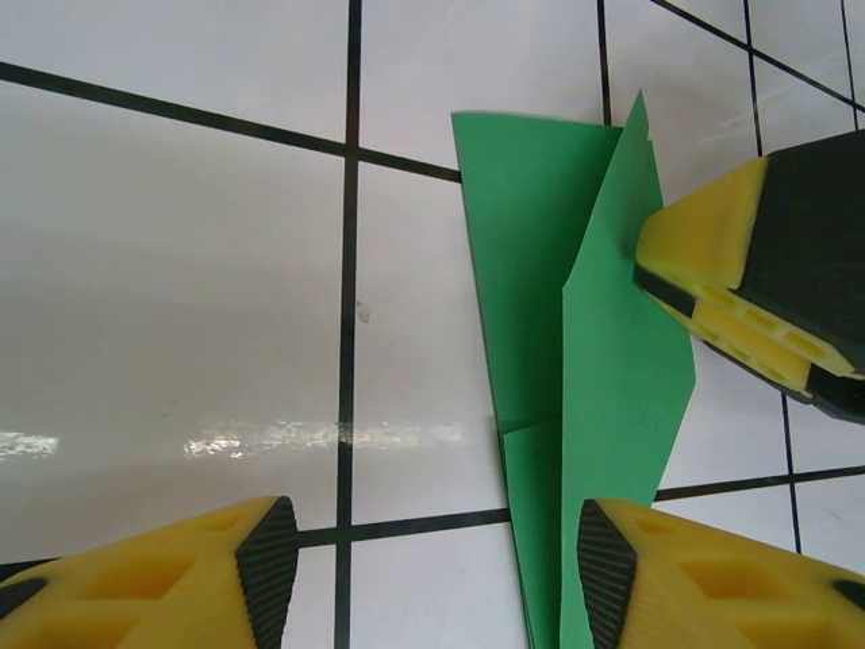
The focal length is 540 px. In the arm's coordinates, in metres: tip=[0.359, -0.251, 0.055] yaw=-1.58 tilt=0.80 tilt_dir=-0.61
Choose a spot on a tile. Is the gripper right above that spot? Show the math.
Tile: at (425, 425)
Going straight down, the gripper lands at: (343, 492)
Error right in the image ~ 0.023 m
Error up in the image ~ 0.016 m
Image right, in the arm's axes = (cos(yaw), sin(yaw)) = (cos(-1.58), sin(-1.58)) = (-0.009, -1.000)
Image up, in the arm's axes = (-sin(yaw), cos(yaw)) = (1.000, -0.009)
Move = error right * image right + error up * image up = 0.023 * (-0.009, -1.000) + 0.016 * (1.000, -0.009) = (0.016, -0.023) m
New position = tip + move = (0.359, -0.251) + (0.016, -0.023) = (0.375, -0.274) m
Length of the move = sqrt(0.016**2 + (-0.023)**2) = 0.028 m
Lined up (within 0.02 m)? 0.028 >= 0.02, so no
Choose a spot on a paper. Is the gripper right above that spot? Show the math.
Paper: at (535, 175)
Going straight down, the gripper lands at: (343, 492)
Error right in the image ~ 0.063 m
Error up in the image ~ 0.098 m
Image right, in the arm's axes = (cos(yaw), sin(yaw)) = (cos(-1.58), sin(-1.58)) = (-0.009, -1.000)
Image up, in the arm's axes = (-sin(yaw), cos(yaw)) = (1.000, -0.009)
Move = error right * image right + error up * image up = 0.063 * (-0.009, -1.000) + 0.098 * (1.000, -0.009) = (0.097, -0.064) m
New position = tip + move = (0.359, -0.251) + (0.097, -0.064) = (0.456, -0.315) m
Length of the move = sqrt(0.097**2 + (-0.064)**2) = 0.116 m
Lined up (within 0.02 m)? 0.116 >= 0.02, so no
